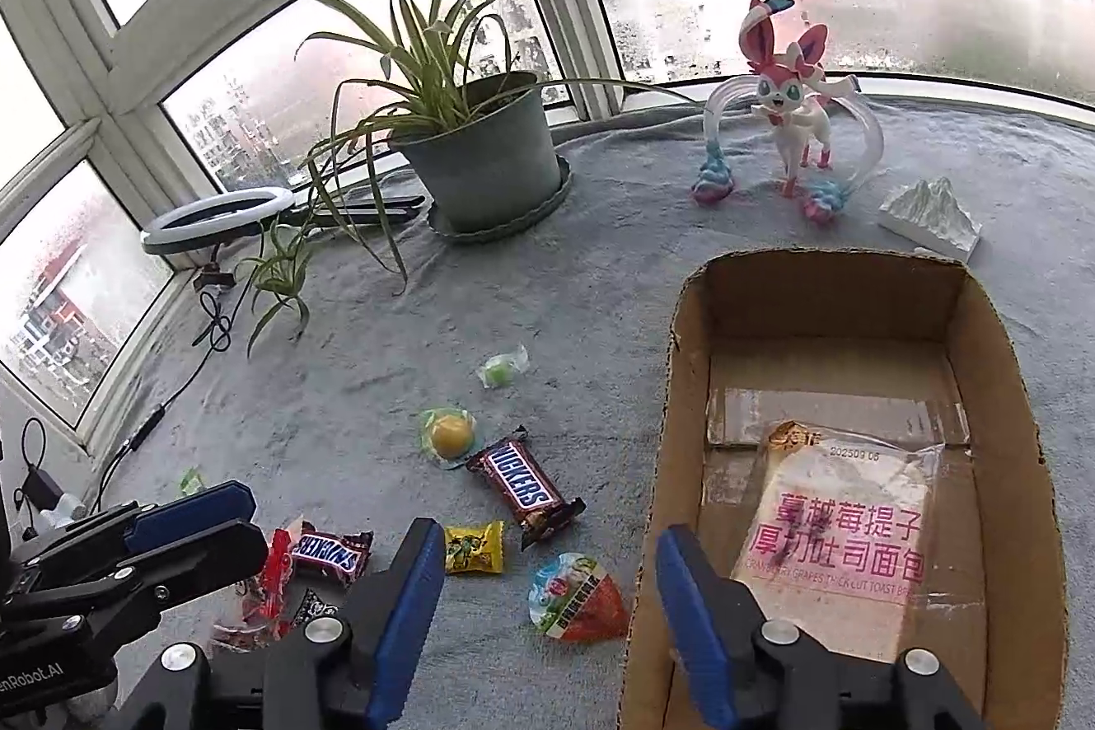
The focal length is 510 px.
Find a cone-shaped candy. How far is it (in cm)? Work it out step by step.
Pixel: (574, 599)
Edges: (528, 603), (621, 594)
Size in the image = √((621 - 528)² + (603 - 594)²) = 93 px
Real size ≈ 4.4 cm
Depth = focal length · real size / size in the image = 510 · 4.4 / 93 = 24.1 cm
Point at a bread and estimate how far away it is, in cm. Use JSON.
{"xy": [840, 535], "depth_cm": 17.3}
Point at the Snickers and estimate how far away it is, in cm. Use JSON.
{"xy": [525, 490], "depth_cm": 26.2}
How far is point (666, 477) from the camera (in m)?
0.203
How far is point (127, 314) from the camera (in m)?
0.640
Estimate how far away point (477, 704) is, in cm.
21.9
